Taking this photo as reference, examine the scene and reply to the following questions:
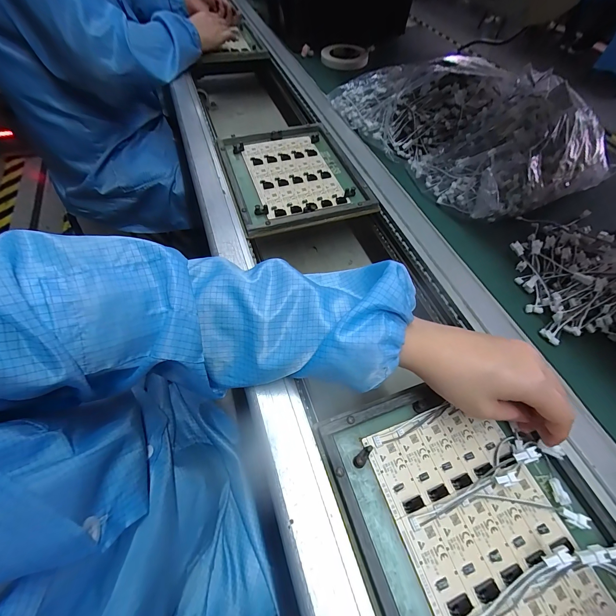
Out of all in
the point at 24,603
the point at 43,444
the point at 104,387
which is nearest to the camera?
the point at 24,603

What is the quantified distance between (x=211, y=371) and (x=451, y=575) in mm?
251

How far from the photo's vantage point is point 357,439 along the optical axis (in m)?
0.27

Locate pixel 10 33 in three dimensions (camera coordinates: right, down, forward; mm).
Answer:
(-533, -492, 522)

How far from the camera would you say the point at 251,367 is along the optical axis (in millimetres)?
259

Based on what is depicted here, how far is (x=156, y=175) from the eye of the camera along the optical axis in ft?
2.53

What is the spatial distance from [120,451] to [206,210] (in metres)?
0.31

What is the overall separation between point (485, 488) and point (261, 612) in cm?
32.7

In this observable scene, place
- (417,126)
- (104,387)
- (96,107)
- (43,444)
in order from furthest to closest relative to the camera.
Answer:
(96,107)
(417,126)
(104,387)
(43,444)

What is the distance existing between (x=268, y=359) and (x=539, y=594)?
0.27 m

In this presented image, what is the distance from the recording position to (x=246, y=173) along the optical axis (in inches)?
18.70

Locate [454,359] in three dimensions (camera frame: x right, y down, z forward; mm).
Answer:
(115, 41, 229)

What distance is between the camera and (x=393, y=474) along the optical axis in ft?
0.84

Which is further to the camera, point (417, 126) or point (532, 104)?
point (417, 126)

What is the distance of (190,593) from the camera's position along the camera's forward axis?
1.105 ft

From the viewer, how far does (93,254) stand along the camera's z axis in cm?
21.5

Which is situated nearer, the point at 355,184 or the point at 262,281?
the point at 262,281

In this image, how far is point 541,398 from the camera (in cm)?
21.3

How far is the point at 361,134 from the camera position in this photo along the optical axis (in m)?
0.55

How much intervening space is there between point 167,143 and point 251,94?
0.29 m

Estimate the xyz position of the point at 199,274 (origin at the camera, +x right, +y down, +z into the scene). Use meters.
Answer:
(-0.097, -0.029, 0.258)

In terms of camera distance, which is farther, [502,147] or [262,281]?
[502,147]

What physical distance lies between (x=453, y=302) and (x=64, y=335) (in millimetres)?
380
